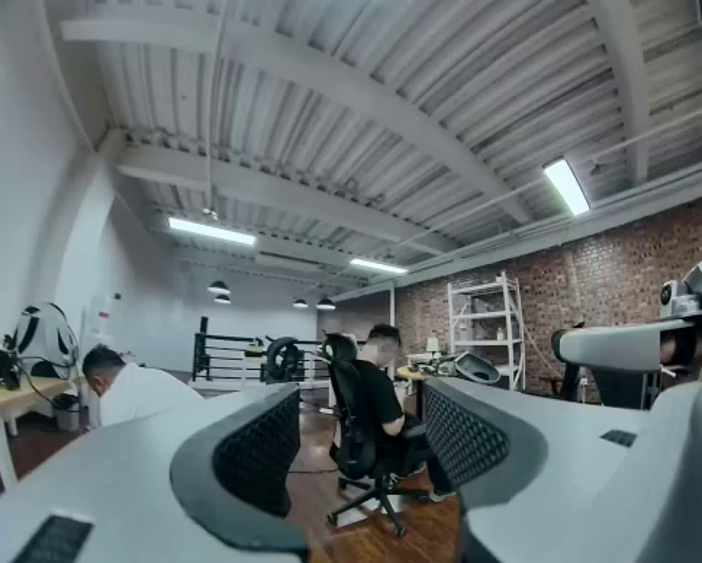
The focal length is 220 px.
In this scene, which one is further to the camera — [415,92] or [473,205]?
[473,205]

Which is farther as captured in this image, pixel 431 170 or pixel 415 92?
pixel 431 170

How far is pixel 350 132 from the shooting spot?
2010mm

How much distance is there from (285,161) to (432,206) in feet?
7.614

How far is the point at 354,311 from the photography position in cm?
547.4

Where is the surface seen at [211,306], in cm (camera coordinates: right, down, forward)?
(-323.3, 60.4, 466.3)

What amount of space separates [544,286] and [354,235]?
3.383m

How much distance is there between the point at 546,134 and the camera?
152.4 centimetres

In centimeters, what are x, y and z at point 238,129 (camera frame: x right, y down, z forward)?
(-123.9, -160.9, 194.6)

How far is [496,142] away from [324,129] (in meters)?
1.881

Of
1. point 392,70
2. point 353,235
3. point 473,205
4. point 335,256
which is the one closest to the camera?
point 392,70

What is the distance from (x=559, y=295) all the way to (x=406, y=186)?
279.2cm

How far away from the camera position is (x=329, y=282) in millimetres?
5345

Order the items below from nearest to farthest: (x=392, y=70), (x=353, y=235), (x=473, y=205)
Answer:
(x=392, y=70)
(x=473, y=205)
(x=353, y=235)

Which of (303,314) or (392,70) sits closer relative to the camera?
(392,70)

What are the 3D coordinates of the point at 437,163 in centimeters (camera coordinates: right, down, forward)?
(103.2, -143.7, 232.6)

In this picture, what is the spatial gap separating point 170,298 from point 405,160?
17.617 feet

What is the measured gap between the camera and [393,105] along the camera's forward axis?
144.6 cm

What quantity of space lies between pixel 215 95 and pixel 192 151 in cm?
99.2

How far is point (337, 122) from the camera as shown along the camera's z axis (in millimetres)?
1894

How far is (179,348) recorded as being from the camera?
4.205m

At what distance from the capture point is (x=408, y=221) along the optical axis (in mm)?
3696

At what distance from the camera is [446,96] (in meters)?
1.458
